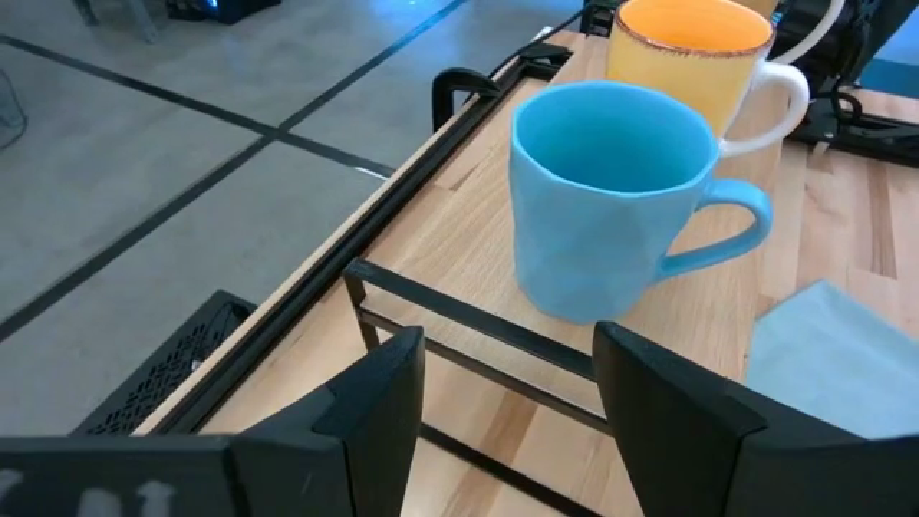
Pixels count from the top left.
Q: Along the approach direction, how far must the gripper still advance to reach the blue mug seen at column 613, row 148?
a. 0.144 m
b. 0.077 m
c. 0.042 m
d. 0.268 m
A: a
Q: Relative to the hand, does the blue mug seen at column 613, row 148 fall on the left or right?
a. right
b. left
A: a
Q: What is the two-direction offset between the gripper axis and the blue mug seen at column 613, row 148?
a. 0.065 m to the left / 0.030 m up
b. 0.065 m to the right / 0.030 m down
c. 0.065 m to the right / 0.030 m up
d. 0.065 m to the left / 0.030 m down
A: c
